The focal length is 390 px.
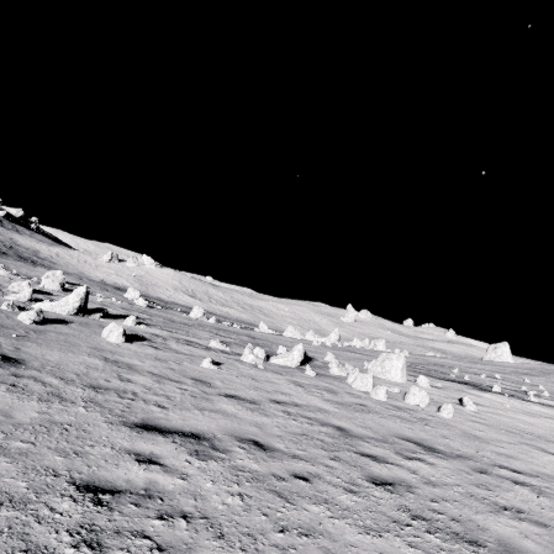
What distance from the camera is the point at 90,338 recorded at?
13.9 meters

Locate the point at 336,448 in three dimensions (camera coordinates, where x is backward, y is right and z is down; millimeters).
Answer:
(-7686, 1185, 3294)

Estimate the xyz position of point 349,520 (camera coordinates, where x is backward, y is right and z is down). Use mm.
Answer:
(-5169, 968, 3121)

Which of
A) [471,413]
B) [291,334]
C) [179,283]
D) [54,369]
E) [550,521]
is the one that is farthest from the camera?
[179,283]

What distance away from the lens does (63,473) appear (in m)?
5.06

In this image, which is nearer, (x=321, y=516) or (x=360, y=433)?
(x=321, y=516)

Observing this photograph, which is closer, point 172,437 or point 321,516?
point 321,516

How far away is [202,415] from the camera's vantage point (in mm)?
8198

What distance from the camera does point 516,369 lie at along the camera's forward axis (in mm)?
27313

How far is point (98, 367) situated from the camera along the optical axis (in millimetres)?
10314

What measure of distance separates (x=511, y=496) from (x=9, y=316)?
50.9 ft

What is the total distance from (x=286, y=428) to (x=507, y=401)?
12578 millimetres

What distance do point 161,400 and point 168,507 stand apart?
160 inches

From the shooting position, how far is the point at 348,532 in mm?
4884

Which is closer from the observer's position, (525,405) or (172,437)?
(172,437)

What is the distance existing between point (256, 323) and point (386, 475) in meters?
58.5

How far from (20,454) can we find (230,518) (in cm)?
269

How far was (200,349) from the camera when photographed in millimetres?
15877

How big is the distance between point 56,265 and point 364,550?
70.0m

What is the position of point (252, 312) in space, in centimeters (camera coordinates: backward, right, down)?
(-7705, -423, 684)

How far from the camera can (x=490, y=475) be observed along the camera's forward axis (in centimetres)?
767

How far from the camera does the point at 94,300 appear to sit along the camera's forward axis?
91.6ft

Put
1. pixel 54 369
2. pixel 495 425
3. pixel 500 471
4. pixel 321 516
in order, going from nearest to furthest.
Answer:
pixel 321 516
pixel 500 471
pixel 54 369
pixel 495 425
